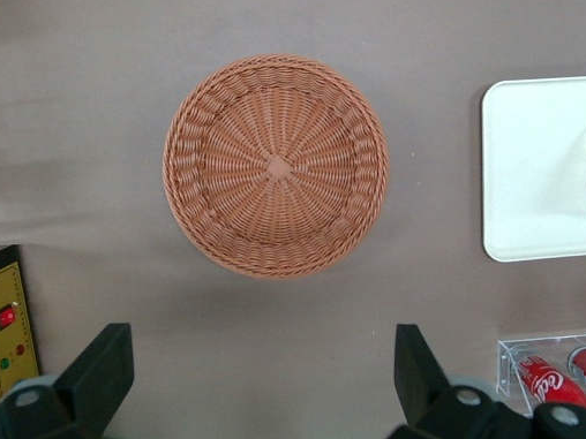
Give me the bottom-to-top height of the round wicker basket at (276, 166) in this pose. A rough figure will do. 56 millimetres
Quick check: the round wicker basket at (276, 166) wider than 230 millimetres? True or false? True
